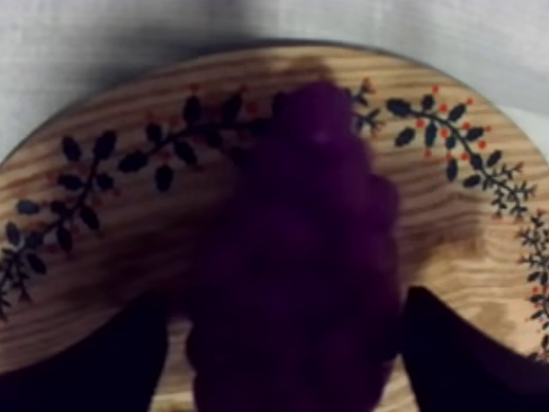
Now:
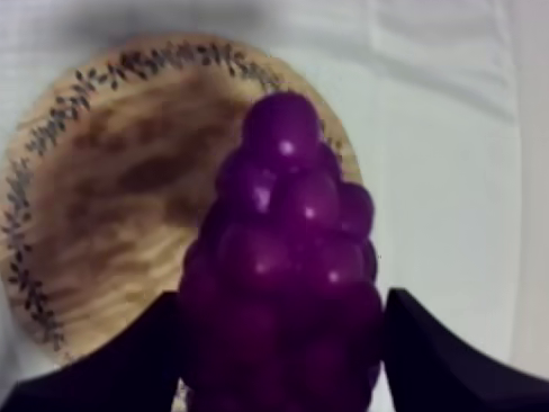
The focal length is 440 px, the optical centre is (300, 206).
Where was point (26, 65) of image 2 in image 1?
out of view
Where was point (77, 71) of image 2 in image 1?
[67, 139]
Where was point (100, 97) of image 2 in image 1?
[129, 207]
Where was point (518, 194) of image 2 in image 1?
out of view
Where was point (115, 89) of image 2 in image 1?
[168, 191]
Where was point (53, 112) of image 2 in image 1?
[16, 232]
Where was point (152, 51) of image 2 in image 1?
[276, 101]
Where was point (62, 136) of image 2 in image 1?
[42, 285]
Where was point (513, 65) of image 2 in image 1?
out of view
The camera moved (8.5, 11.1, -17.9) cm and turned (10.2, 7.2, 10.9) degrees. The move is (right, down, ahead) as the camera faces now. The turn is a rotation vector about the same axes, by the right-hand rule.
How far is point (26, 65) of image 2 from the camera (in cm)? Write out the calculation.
Match in image 1: out of view, so can't triangulate
Depth by eye ≈ 26.5 cm
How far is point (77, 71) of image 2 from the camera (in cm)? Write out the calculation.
Match in image 1: (67, 139)
Lens distortion: too large to triangulate
Depth by eye ≈ 27.6 cm
